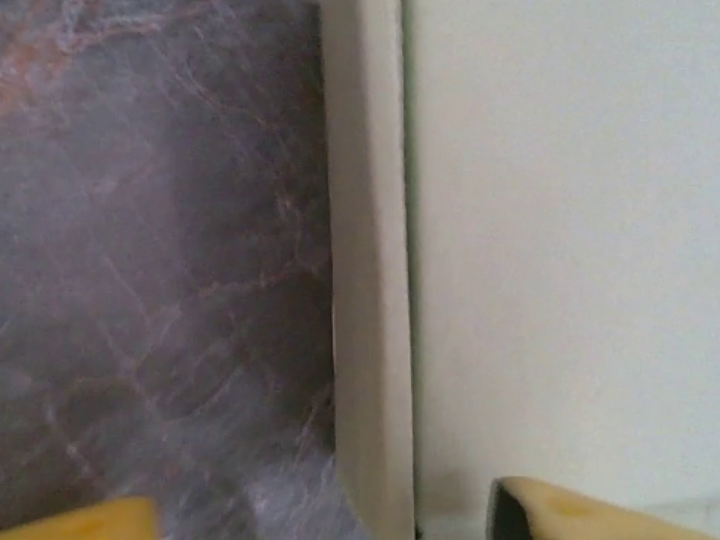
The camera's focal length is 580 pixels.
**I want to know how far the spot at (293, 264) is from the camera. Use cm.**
Approximately 12.0 cm.

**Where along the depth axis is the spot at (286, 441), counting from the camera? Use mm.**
Approximately 121 mm.

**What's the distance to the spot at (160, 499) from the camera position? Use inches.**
Approximately 4.1 in.

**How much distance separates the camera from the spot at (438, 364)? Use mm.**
Approximately 96 mm.

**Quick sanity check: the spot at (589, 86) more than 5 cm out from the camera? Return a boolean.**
True

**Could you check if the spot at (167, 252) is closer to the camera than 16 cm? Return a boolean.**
True

